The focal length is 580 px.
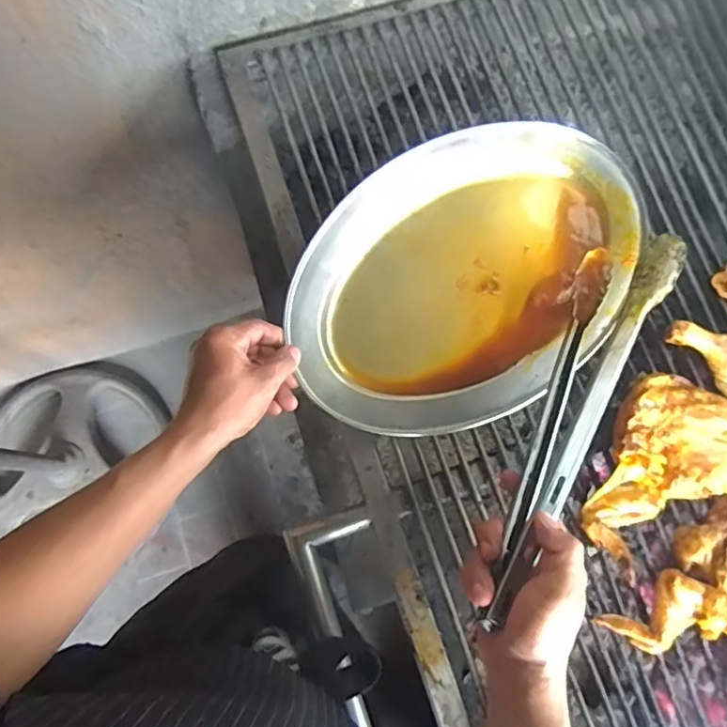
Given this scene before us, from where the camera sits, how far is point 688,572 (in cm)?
52.1

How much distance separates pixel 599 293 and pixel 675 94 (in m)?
0.29

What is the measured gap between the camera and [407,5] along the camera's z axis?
65.2cm

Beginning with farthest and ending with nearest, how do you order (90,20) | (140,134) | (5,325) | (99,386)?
(99,386) → (5,325) → (140,134) → (90,20)

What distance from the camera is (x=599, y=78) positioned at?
0.67m

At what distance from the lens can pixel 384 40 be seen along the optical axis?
64.7 centimetres

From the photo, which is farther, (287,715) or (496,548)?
(496,548)

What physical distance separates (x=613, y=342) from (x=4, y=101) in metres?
0.65

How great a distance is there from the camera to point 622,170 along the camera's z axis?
61.0 centimetres

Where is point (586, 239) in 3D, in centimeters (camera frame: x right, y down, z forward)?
(22.3, -12.4, 59.7)

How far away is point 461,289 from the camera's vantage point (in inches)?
22.85

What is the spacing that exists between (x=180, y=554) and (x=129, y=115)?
0.94 meters

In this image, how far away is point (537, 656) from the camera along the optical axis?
0.40 metres

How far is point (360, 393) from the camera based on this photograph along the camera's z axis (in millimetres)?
548

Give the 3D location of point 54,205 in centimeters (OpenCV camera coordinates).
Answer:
(-43.5, -22.2, 80.5)

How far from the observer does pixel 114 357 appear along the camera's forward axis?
52.18 inches

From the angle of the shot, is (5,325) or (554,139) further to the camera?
(5,325)

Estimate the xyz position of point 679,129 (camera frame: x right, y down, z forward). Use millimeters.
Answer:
(342, -253, 655)

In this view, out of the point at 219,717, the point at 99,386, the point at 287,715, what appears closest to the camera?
the point at 219,717

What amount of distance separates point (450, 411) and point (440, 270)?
0.460 feet

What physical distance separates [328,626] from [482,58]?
60.9cm

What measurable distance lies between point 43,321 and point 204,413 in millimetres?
805
